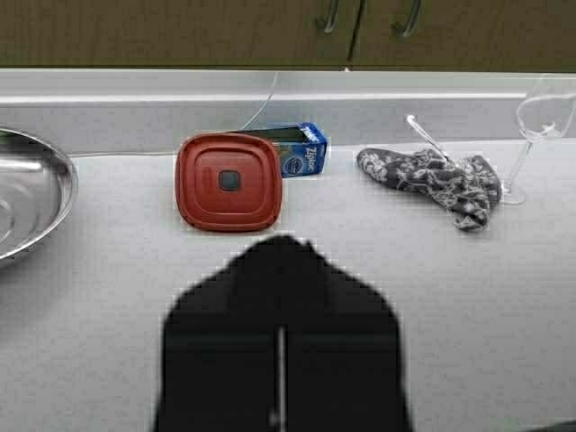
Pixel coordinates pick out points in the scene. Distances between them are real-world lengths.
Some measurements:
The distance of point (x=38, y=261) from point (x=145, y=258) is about 5 inches.
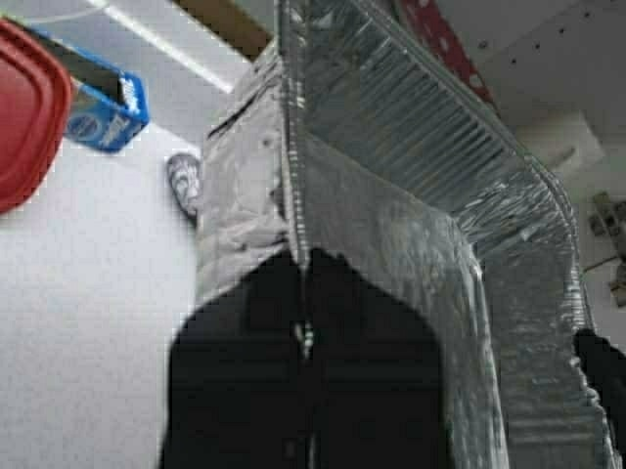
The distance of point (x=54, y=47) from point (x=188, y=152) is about 7 inches.
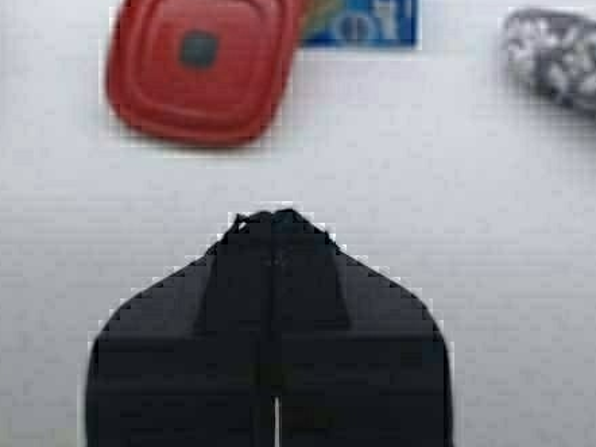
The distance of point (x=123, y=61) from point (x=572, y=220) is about 13 inches.
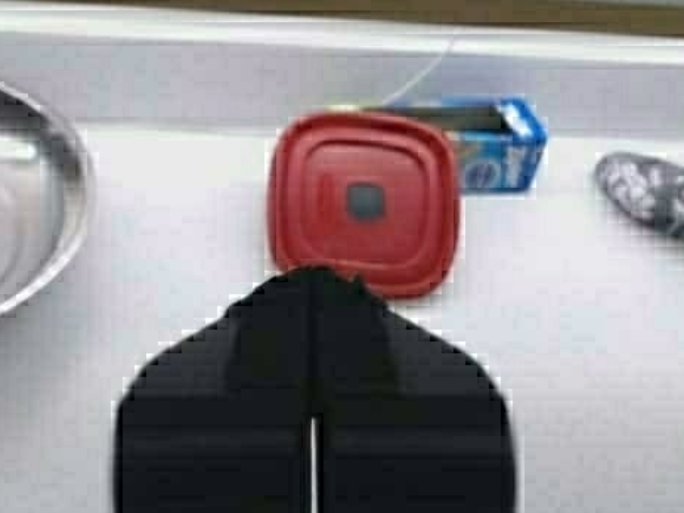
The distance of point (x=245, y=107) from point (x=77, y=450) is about 12 inches.
